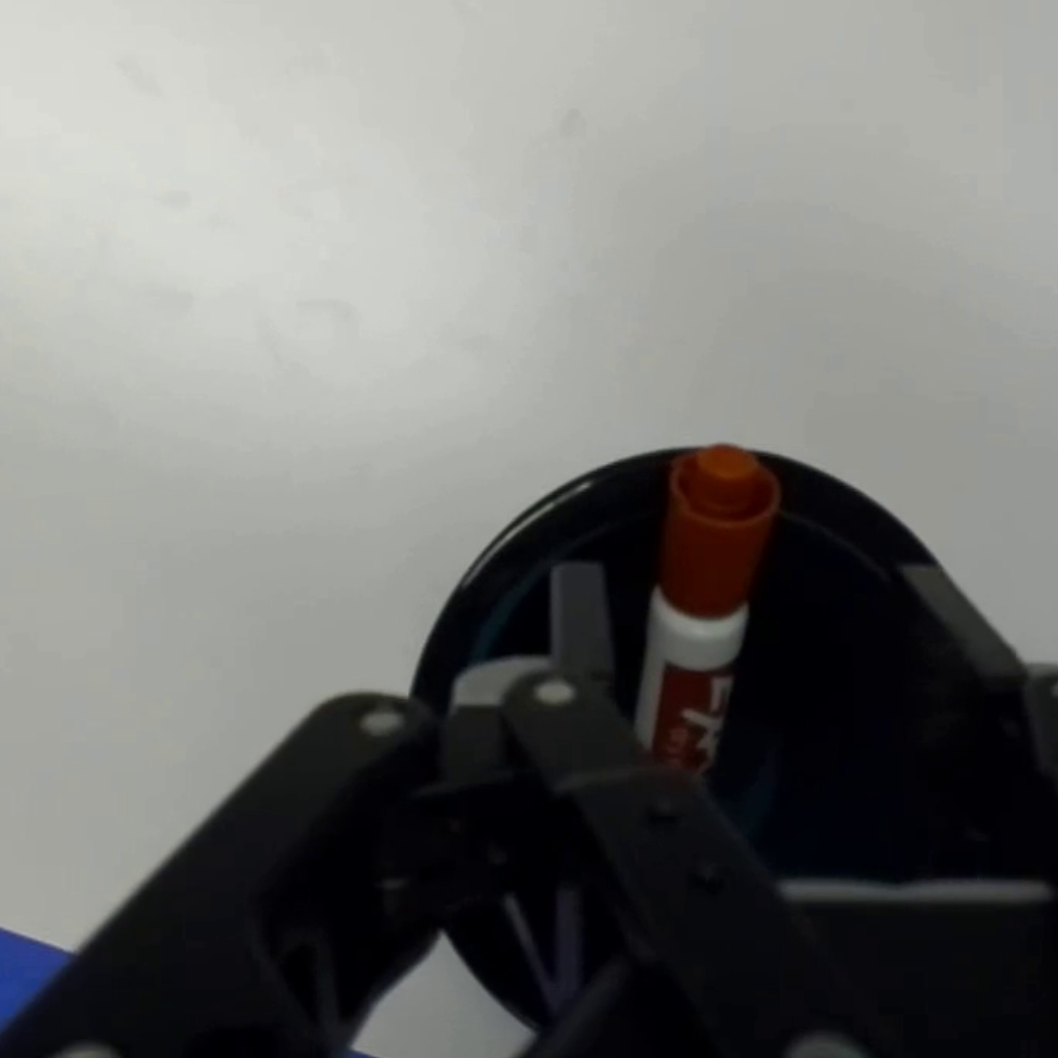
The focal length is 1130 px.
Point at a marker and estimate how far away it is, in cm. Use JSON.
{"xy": [721, 481], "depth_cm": 17.5}
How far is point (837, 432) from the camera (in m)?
0.294
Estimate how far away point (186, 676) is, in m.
0.266
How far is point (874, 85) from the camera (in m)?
0.307
